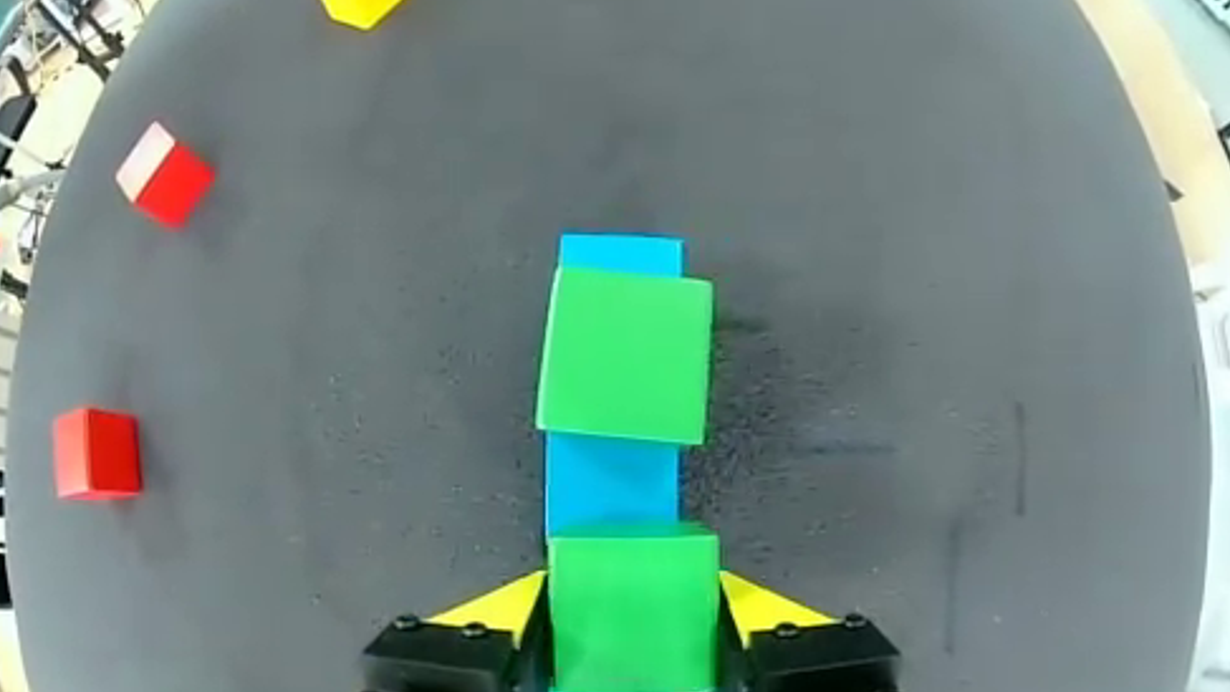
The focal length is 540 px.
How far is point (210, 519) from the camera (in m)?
0.134
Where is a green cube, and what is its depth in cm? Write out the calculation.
Pixel: (625, 334)
Endpoints: (545, 348), (708, 363)
Size in pixels = √((708 - 545)² + (363 - 348)²) = 164 px
Actual size ≈ 2.9 cm
Depth = focal length · actual size / size in pixels = 540 · 2.9 / 164 = 9.5 cm
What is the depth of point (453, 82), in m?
0.166
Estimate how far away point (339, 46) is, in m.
0.168
